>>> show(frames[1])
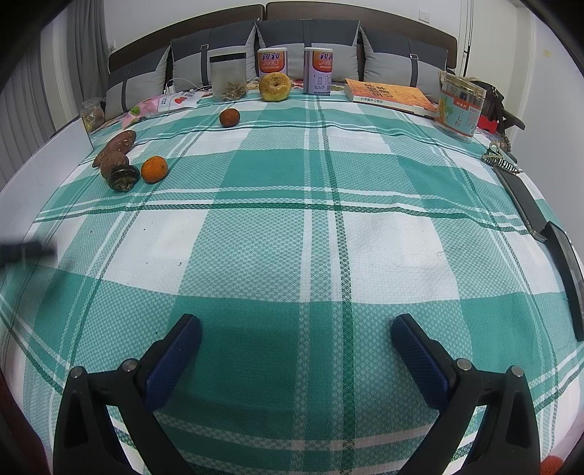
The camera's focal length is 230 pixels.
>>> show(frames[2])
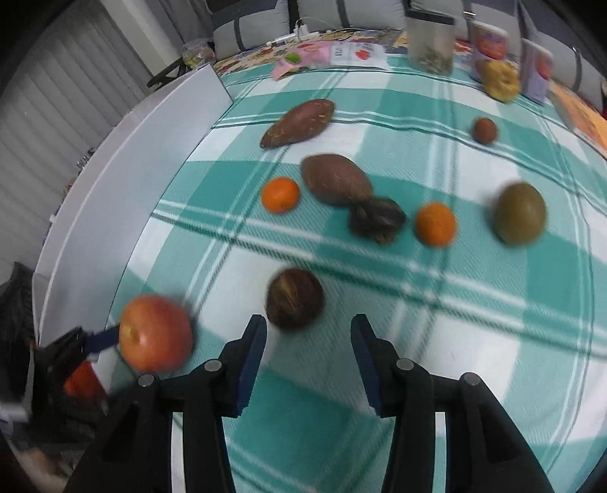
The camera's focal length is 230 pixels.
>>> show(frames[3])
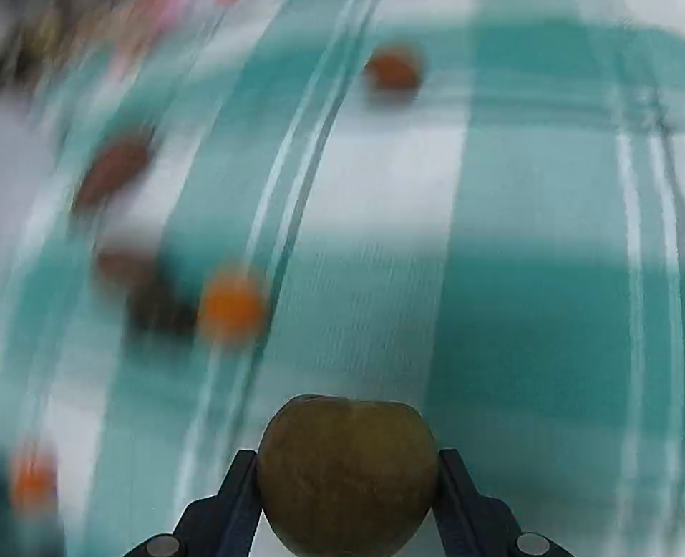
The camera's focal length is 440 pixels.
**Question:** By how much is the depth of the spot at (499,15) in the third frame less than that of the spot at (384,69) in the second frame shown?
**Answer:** 1.6 inches

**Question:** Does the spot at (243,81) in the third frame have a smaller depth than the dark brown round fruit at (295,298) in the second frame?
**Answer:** no

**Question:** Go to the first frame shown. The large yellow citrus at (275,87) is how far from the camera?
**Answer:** 13.8 inches

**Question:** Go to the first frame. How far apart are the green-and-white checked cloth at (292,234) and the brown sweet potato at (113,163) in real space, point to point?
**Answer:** 9.4 inches

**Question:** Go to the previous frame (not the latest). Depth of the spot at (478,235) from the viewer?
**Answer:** 5.6 inches

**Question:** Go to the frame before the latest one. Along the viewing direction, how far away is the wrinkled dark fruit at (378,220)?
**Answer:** 5.6 inches

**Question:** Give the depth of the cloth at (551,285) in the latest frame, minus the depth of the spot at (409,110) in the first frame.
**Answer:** -8.5 inches

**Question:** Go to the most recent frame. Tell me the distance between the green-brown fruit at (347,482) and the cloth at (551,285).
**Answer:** 4.3 inches

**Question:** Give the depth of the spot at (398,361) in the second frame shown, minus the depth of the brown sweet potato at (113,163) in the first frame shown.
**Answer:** -4.4 inches

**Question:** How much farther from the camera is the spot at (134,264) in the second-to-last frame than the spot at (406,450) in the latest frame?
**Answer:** 5.8 inches

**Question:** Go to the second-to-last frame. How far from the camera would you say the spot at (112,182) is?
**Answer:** 8.0 inches

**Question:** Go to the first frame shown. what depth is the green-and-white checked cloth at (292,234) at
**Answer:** 5.9 inches

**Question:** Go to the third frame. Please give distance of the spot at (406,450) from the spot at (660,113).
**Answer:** 8.0 inches

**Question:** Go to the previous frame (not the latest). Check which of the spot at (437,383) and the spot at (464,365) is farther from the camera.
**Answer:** the spot at (464,365)

